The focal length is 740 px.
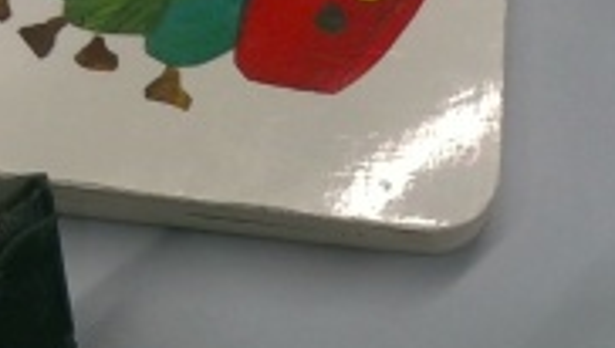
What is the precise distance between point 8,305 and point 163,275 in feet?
0.107

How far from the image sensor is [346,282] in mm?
104

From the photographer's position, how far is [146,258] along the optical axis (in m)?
0.108

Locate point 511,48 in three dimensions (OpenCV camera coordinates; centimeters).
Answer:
(3.4, -2.1, 11.9)

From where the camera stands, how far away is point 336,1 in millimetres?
111

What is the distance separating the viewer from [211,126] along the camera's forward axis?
0.102m

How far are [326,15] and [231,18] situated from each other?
14 mm

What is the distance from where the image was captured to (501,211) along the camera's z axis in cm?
10.7

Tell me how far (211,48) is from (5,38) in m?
0.029

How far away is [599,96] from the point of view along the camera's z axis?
11.4cm

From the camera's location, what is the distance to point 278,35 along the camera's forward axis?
109mm

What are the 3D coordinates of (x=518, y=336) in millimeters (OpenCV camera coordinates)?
(29, 23, 99)

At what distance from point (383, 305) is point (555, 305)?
24 mm

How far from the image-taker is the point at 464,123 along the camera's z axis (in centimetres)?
10.1

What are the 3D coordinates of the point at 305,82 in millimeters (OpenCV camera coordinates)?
(0, -13, 105)

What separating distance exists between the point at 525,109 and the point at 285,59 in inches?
1.53

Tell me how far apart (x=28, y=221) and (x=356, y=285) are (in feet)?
0.146

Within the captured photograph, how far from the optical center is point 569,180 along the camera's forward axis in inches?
4.26
